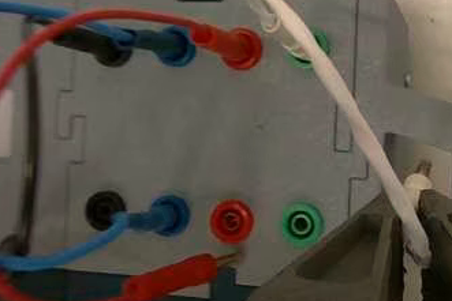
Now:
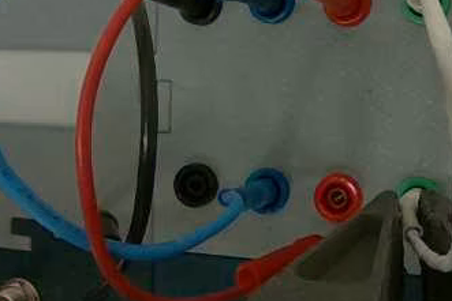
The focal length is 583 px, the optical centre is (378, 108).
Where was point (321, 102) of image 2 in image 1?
[218, 136]
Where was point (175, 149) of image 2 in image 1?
[86, 178]
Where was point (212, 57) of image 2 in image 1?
[122, 96]
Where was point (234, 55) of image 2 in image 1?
[142, 93]
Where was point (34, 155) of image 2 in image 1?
out of view
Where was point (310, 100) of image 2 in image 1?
[209, 134]
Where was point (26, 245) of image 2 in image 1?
out of view
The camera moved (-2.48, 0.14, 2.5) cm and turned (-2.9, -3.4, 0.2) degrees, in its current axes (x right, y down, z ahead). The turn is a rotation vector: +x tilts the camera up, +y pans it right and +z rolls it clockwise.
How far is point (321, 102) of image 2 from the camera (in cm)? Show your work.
Match in image 1: (218, 136)
Lens distortion: small
Corrected for the turn = (218, 136) rotated by (2.9, 3.4, -0.2) degrees = (255, 107)
Shift in x = 255 - 321 = -66 px
Pixels from centre = 255 - 378 = -123 px
Depth = (focal length * move right - pixels from centre * move ahead) / shift = (583 * (-2.48) - (-123) * 2.5) / (-66) = (-1445.84 - (-307.5)) / (-66) = -1138.34 / (-66) = 17.2 cm
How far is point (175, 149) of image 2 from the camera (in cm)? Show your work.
Match in image 1: (86, 178)
Lens distortion: small
Corrected for the turn = (86, 178) rotated by (2.9, 3.4, -0.2) degrees = (130, 148)
Shift in x = 130 - 175 = -45 px
Pixels from centre = 130 - 378 = -248 px
Depth = (focal length * move right - pixels from centre * move ahead) / shift = (583 * (-2.48) - (-248) * 2.5) / (-45) = (-1445.84 - (-620)) / (-45) = -825.84 / (-45) = 18.4 cm
